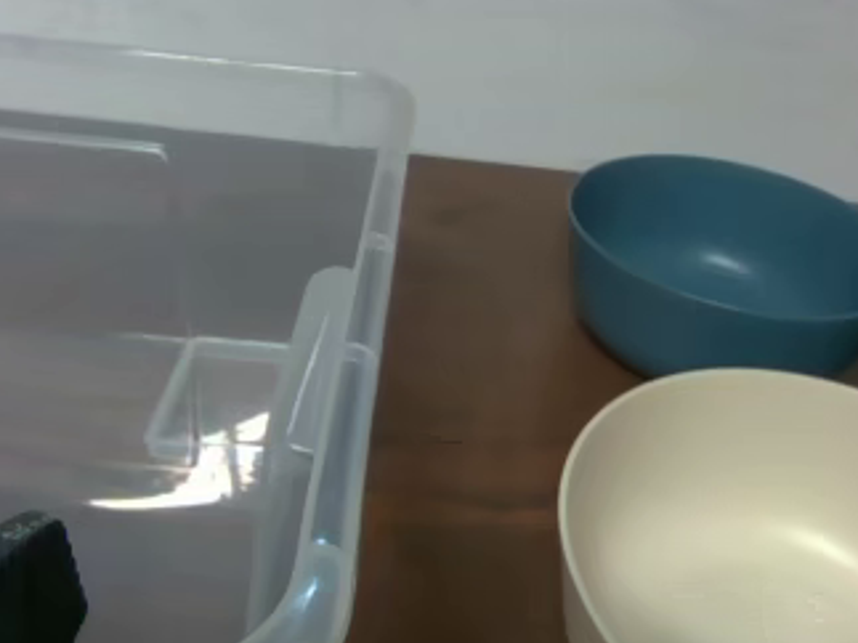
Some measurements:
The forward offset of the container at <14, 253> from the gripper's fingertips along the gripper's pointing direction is 27.6 centimeters.
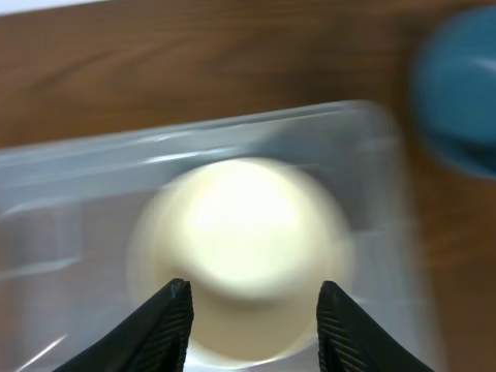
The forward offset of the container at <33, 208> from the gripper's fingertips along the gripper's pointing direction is 24.6 centimeters.
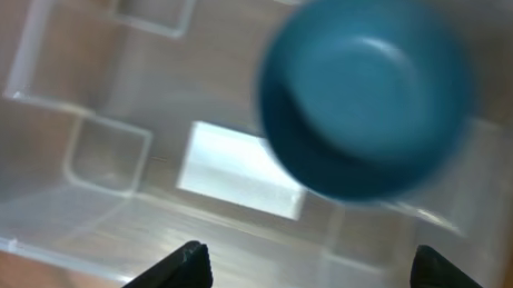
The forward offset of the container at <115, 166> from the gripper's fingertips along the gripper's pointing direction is 24.4 centimeters.
